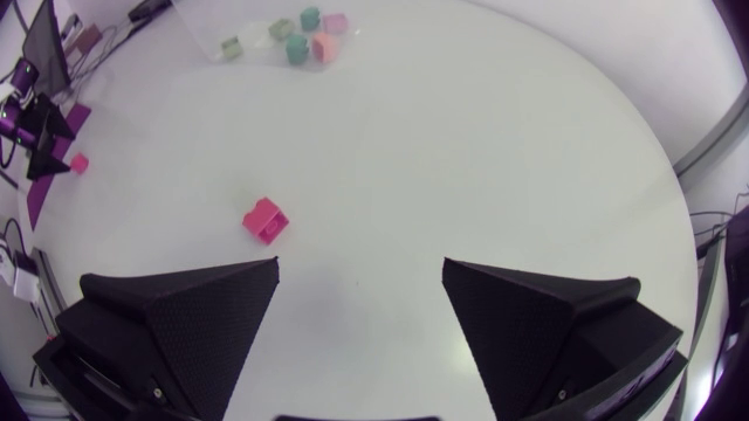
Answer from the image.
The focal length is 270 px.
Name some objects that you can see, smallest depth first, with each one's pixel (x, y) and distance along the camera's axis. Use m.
- pink plastic block: [266, 221], 0.207 m
- teal plastic block: [310, 18], 0.258 m
- light green block: [281, 29], 0.278 m
- clear plastic container: [234, 30], 0.288 m
- pink plastic block: [335, 23], 0.290 m
- pink plastic block: [324, 46], 0.305 m
- teal plastic block: [296, 48], 0.307 m
- light green block: [232, 48], 0.324 m

